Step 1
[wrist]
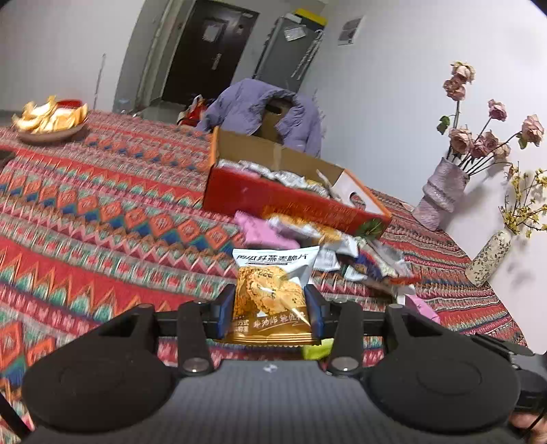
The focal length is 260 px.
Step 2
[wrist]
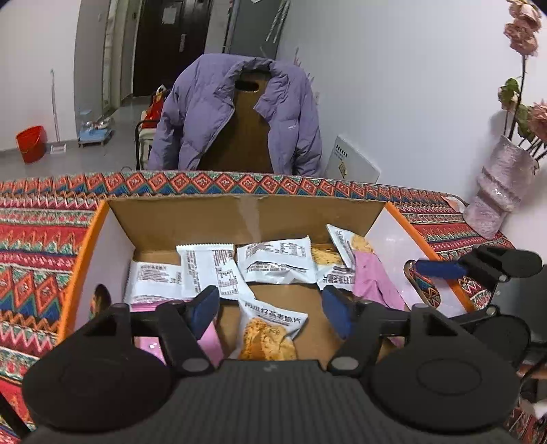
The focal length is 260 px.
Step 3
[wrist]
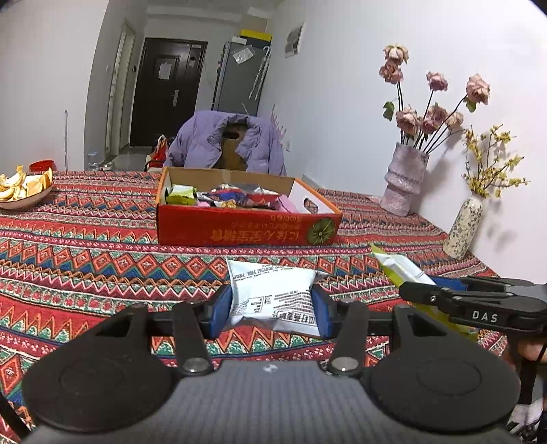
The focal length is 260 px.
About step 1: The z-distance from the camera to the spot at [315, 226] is 37.0 cm.
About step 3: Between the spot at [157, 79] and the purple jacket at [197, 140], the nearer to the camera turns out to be the purple jacket at [197, 140].
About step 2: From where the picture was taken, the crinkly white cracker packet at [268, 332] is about 17.8 cm away.
